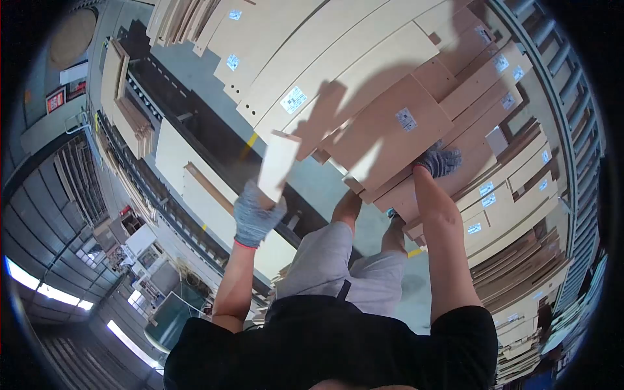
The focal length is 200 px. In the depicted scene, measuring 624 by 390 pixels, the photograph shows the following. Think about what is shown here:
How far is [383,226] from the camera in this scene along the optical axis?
1.297 meters

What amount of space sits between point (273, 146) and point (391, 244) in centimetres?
81.0

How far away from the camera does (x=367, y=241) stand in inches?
54.96

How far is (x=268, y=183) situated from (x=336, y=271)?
1.245 feet

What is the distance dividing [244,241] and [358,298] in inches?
14.82

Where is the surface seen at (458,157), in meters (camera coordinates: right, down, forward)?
(0.475, -0.142, 0.487)

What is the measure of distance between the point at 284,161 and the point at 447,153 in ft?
1.630

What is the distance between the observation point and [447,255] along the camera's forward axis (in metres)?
0.262

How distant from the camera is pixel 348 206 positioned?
0.939 m

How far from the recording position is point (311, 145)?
48.9 centimetres

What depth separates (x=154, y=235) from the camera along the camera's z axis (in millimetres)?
3074

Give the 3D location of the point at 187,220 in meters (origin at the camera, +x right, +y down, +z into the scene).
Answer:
(-1.638, 0.251, 2.362)

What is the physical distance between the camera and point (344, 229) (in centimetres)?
75.0

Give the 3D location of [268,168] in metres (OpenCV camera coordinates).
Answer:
(-0.071, -0.060, 0.351)

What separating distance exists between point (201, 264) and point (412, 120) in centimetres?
254.5

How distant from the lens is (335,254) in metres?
0.635

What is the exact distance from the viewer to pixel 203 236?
2.309 metres
